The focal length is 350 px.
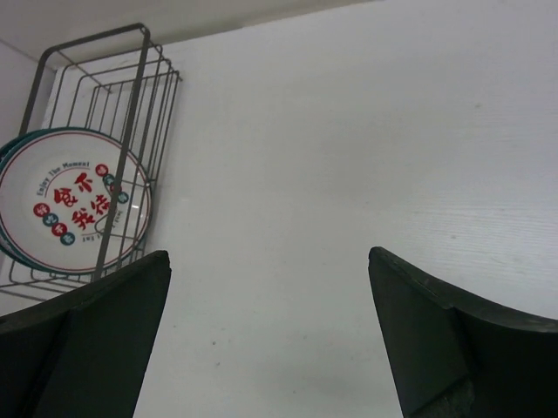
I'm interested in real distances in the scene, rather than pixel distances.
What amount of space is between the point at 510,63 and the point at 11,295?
883 millimetres

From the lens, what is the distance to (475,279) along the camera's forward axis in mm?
354

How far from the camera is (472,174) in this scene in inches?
14.88

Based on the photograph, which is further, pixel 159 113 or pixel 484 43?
pixel 159 113

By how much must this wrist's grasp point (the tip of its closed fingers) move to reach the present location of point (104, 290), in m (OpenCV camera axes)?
(-0.045, 0.003, -0.052)

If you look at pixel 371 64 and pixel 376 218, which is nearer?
pixel 376 218

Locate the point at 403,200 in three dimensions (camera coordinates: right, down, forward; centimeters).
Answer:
(14.3, -1.3, 40.1)

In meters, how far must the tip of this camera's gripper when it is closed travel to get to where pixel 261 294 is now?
0.310

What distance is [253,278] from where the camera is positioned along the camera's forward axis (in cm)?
45.7

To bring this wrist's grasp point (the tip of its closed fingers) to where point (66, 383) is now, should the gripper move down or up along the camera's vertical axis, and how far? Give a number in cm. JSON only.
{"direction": "down", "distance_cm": 2.0}

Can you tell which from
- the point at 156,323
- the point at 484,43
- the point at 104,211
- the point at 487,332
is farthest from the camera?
the point at 104,211

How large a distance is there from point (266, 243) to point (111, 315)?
1.194 feet

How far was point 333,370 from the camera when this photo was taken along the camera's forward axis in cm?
39.0

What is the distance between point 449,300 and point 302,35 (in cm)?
51.4

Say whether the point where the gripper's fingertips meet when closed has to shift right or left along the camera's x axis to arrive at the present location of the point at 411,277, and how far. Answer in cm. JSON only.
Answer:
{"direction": "right", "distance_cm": 4.5}

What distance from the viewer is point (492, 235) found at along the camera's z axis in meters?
0.357

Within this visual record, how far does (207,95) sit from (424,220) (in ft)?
1.275

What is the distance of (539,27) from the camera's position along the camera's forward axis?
38.4 cm

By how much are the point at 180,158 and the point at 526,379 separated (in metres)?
0.550

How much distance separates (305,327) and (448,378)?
35.0cm

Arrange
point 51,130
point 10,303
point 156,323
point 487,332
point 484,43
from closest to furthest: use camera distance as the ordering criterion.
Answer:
point 487,332, point 156,323, point 484,43, point 51,130, point 10,303

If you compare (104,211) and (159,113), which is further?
(159,113)

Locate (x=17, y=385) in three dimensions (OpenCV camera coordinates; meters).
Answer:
(-0.049, 0.033, 0.064)

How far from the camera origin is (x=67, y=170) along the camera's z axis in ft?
1.494

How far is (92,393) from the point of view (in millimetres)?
88

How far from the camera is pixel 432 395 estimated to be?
8.7 cm

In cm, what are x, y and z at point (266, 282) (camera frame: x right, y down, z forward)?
(-1.9, 9.2, 44.8)
